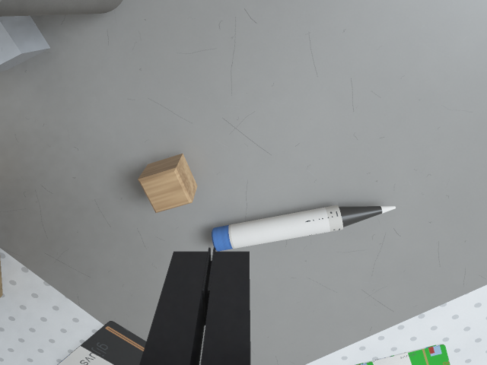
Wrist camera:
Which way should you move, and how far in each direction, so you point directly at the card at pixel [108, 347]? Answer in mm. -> 104 mm to the left and 183 mm down, then it's aligned.
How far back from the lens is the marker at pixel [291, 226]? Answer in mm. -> About 204 mm from the camera.
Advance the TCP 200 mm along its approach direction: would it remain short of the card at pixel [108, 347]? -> no
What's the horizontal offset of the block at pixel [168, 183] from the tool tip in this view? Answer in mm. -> 32 mm to the left or so.
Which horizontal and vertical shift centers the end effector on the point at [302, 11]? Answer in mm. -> 37 mm to the right and 68 mm up, roughly.
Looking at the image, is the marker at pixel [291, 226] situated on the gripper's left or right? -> It's right for the marker at pixel [291, 226].
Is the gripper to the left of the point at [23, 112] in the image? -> no
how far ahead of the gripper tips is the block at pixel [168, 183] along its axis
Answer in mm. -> About 83 mm, forward only.
